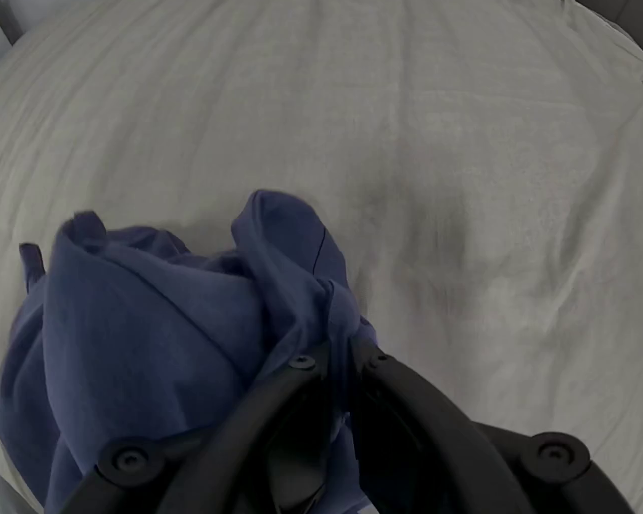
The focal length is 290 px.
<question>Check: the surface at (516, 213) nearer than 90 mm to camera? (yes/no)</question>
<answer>No</answer>
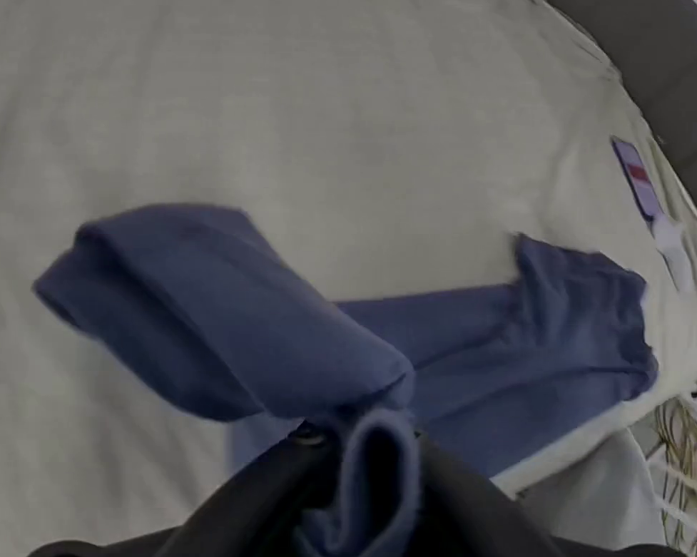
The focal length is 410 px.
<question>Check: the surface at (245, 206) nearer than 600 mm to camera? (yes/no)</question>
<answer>Yes</answer>
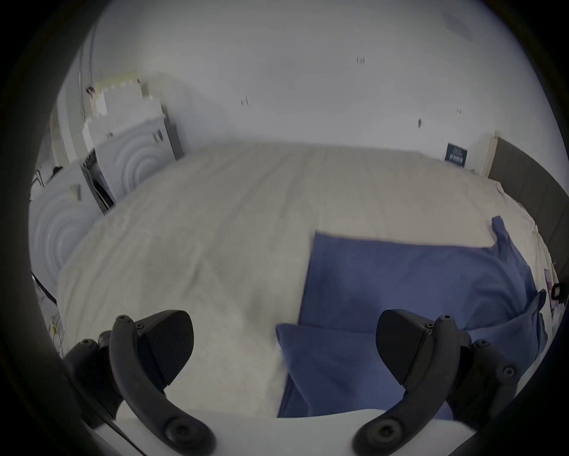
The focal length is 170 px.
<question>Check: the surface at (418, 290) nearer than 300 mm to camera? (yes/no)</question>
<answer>Yes</answer>
